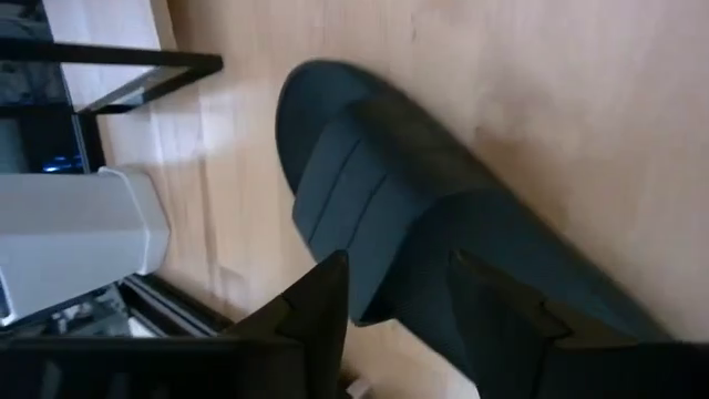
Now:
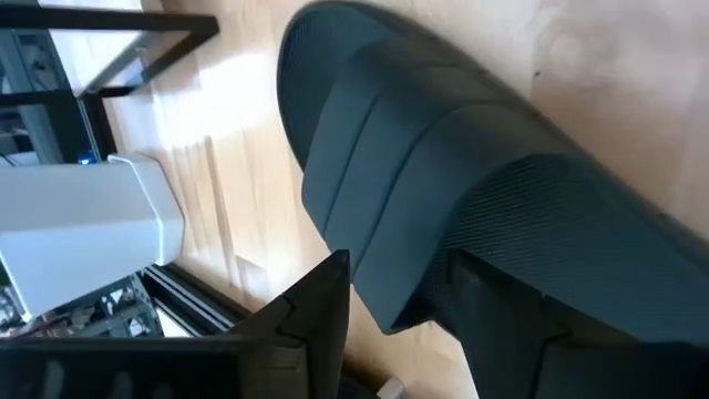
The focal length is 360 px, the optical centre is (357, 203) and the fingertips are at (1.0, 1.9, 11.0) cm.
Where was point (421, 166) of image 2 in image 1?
[389, 194]
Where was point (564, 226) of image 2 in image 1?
[491, 244]
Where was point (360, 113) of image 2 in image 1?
[344, 152]
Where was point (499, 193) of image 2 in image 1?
[446, 218]
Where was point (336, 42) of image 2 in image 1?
[327, 94]
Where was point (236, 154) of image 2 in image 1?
[228, 174]
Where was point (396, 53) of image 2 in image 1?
[372, 109]
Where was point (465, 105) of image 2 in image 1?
[423, 150]
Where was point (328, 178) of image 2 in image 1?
[315, 202]
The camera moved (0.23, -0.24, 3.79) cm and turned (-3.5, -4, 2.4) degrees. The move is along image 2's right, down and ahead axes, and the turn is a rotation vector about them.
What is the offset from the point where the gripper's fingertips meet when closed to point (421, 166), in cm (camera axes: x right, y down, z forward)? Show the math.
Same point in image 1: (389, 194)
Lens distortion: small
With the camera's turn undone = (389, 194) rotated by (3.5, 4, -2.4) degrees = (414, 170)
Shift in x = 414 - 421 = -7 px, too small to triangulate
Estimated depth ≈ 10.7 cm
Right of the camera = (x - centre x) × depth / focal length = (421 - 357) × 10.7 / 360 = 1.9 cm
Down from the camera = (y - centre y) × depth / focal length = (166 - 203) × 10.7 / 360 = -1.1 cm
Offset = (right, down, depth) - fingertips = (1.9, -1.1, 10.7) - (1.0, 1.9, 11.0) = (0.9, -3.0, -0.3) cm
Between the fingers? no
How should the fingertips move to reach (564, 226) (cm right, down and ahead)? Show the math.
Same point in image 1: (491, 244)
Lens distortion: small
With the camera's turn undone = (491, 244) rotated by (3.5, 4, -2.4) degrees = (521, 216)
Shift in x = 521 - 564 = -43 px
Pixels from centre = 521 - 357 = 164 px
Depth = (focal length × move right - pixels from centre × move ahead) / shift = (360 × 0.23 - 164 × 3.79) / (-43) = (82.8 - 621.56) / (-43) = -538.76 / (-43) = 12.5 cm
Right of the camera = (x - centre x) × depth / focal length = (564 - 357) × 12.5 / 360 = 7.2 cm
Down from the camera = (y - centre y) × depth / focal length = (226 - 203) × 12.5 / 360 = 0.8 cm
Offset = (right, down, depth) - fingertips = (7.2, 0.8, 12.5) - (1.0, 1.9, 11.0) = (6.2, -1.1, 1.5) cm
Between the fingers? no
